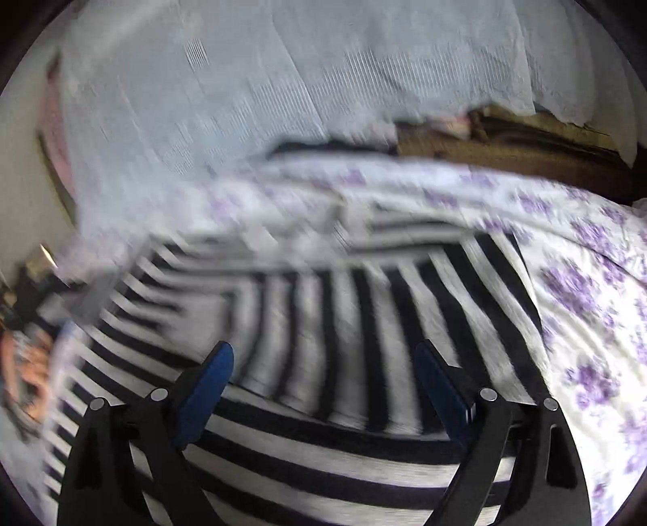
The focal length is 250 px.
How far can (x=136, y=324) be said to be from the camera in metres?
0.20

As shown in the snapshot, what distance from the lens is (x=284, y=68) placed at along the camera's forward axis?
37.8cm

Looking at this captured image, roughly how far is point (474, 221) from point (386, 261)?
0.11 meters

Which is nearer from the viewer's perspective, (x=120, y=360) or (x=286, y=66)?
(x=120, y=360)

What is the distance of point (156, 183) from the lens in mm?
591

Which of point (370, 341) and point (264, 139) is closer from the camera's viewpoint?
point (370, 341)

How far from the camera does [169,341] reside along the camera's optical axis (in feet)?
0.59

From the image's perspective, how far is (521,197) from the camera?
20.5 centimetres

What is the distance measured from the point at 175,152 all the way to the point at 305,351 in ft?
2.21

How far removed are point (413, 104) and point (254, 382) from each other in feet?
1.61

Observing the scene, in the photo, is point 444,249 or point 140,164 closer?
point 444,249

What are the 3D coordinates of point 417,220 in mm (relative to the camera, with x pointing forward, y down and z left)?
(234, -55, -91)

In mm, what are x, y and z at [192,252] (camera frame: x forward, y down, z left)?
(277, -29, 165)

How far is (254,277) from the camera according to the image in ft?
0.74

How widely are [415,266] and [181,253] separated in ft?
0.89

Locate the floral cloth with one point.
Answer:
[586, 324]

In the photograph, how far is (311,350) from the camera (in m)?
0.17

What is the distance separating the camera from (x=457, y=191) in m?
0.23
